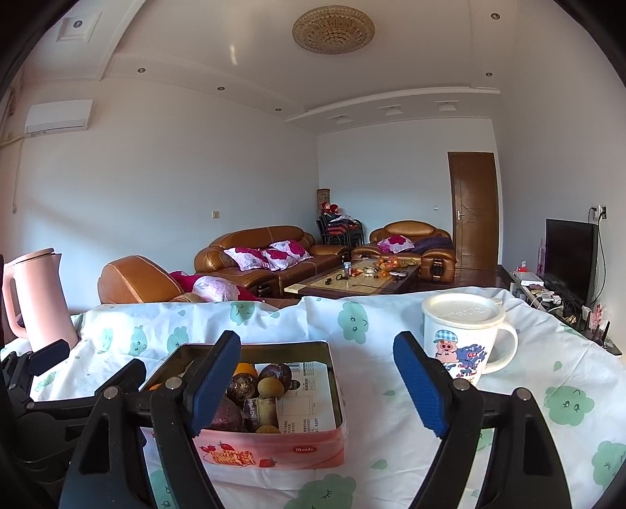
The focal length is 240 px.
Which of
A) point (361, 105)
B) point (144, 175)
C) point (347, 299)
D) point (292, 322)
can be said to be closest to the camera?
point (292, 322)

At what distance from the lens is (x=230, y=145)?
2.887m

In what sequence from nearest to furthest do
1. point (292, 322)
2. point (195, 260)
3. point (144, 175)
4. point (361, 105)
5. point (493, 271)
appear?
point (292, 322) → point (144, 175) → point (195, 260) → point (361, 105) → point (493, 271)

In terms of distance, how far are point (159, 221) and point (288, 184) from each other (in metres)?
2.417

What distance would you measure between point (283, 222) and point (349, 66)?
8.779ft

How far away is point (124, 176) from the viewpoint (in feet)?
5.698

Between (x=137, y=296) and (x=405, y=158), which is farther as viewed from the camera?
(x=405, y=158)

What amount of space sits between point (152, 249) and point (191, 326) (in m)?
2.368

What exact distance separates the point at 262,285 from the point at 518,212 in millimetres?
3601

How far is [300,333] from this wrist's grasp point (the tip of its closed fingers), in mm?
212

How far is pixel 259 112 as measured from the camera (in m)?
3.249

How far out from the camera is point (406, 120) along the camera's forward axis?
368.7 cm

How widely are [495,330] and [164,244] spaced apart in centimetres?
277.8

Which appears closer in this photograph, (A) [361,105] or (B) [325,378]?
(B) [325,378]

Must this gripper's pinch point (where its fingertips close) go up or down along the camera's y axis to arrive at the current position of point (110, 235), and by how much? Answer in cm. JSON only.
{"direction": "up", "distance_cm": 36.8}

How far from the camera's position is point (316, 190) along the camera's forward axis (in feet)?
15.475

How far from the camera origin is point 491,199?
328.2 centimetres

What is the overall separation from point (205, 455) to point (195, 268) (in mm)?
2751

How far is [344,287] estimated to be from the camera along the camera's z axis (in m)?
1.745

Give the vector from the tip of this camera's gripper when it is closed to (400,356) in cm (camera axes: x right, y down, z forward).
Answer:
(3.8, 0.4, -2.8)

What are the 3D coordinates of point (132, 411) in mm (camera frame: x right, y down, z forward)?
(-65, 50, 56)

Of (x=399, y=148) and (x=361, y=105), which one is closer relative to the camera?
(x=361, y=105)

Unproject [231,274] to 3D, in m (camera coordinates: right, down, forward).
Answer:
(-0.823, 0.043, 2.250)

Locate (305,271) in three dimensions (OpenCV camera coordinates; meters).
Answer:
(-0.121, 0.024, 2.800)

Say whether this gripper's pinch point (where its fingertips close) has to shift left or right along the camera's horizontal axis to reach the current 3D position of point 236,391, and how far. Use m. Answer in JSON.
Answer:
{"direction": "left", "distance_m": 0.083}

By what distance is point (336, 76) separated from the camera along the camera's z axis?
2.533 metres

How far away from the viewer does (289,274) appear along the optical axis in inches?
101.68
